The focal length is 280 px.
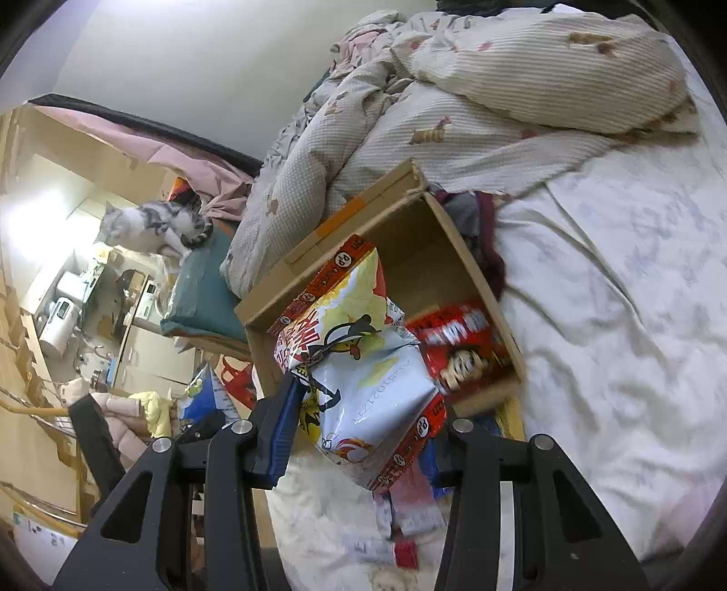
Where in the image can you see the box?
(468, 268)

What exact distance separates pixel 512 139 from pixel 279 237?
17.30 inches

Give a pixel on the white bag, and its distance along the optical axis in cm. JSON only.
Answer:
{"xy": [364, 387], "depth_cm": 8.7}

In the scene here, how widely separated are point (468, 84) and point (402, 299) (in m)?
0.339

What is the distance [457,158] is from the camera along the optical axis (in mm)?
377

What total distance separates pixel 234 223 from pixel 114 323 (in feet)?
8.026

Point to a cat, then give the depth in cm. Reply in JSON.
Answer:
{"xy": [151, 227], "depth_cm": 63.1}

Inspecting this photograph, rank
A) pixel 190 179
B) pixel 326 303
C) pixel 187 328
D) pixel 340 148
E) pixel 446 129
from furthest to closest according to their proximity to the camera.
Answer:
pixel 190 179, pixel 187 328, pixel 340 148, pixel 446 129, pixel 326 303

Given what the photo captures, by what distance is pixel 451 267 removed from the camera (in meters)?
0.307

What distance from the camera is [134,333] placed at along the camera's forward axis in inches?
83.03

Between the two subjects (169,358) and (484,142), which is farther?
(169,358)

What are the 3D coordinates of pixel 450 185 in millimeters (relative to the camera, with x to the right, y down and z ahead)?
(152, -182, 389)

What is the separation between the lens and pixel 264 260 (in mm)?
549

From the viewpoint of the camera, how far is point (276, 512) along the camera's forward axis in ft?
1.268

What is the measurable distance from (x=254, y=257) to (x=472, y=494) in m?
0.591

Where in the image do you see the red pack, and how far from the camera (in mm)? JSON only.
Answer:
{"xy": [459, 350], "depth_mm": 241}

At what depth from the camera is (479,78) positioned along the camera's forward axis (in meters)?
0.266

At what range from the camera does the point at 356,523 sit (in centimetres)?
28.7

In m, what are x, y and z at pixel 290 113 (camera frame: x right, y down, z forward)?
(-0.343, -1.038, 1.260)

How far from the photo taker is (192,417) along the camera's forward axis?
21.8 cm

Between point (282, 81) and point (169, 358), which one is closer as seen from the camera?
point (282, 81)
